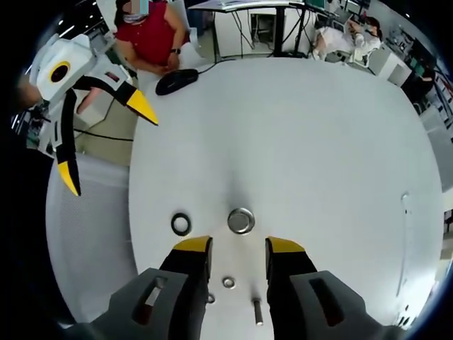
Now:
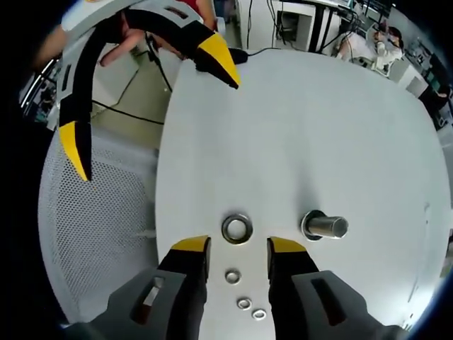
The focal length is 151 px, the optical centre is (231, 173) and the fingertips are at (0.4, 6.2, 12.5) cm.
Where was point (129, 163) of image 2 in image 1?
[107, 179]
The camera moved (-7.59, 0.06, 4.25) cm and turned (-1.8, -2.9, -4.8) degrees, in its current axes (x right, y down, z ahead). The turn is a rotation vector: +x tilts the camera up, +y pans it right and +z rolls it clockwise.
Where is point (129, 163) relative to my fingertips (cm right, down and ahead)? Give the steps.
Match in image 1: (107, 179)
Lens distortion: too large to triangulate
Depth by eye ~ 18.1 cm
Right of the camera ~ -14.8 cm
Down from the camera ~ -1.5 cm
From the fingertips = (right, down, depth) - fingertips = (-14.8, -1.5, 18.1) - (0.4, 6.2, 12.5) = (-15.2, -7.7, 5.6) cm
Would closing now pinch that exact spot? no
